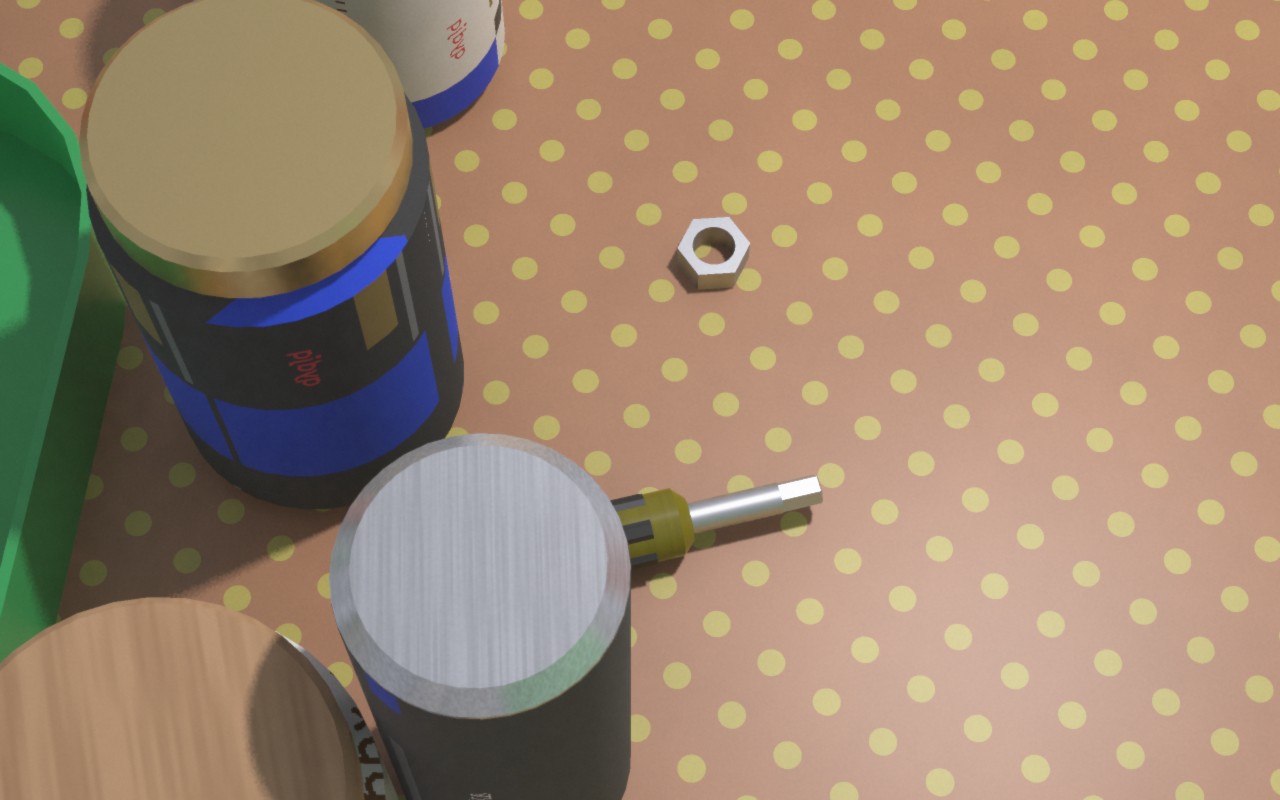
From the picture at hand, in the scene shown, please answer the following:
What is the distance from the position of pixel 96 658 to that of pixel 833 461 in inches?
7.71

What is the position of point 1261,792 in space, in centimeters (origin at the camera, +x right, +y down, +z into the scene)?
(14.3, 9.1, 49.0)

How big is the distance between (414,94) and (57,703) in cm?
20.1

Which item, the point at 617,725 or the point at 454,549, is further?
the point at 617,725

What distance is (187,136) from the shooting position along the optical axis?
16.36 inches

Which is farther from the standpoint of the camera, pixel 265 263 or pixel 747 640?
pixel 747 640

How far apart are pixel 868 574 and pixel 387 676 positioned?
6.98 inches

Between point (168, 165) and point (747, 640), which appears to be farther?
point (747, 640)

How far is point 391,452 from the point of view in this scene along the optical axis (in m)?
0.50

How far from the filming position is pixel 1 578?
46.9cm

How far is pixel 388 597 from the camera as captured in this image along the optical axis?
36.7 centimetres

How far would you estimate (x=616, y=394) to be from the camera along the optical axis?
53.1 centimetres

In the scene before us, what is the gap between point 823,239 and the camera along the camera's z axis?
1.801 ft

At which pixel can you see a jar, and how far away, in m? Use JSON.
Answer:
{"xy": [277, 242], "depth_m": 0.406}

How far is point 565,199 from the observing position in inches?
21.79

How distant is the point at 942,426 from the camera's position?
1.730 ft

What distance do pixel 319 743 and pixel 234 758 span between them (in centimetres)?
1.6

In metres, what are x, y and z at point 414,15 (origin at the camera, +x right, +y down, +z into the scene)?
(-0.054, -0.092, 0.510)
